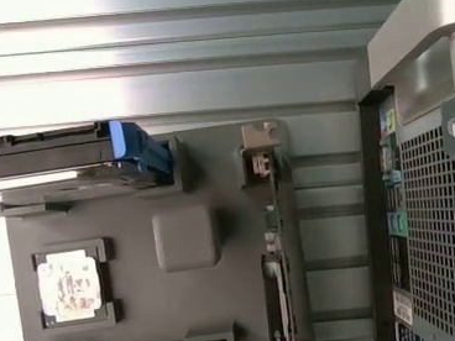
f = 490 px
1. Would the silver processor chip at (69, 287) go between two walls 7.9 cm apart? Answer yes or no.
yes
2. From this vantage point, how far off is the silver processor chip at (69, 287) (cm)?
It's roughly 34.9 cm from the lens.
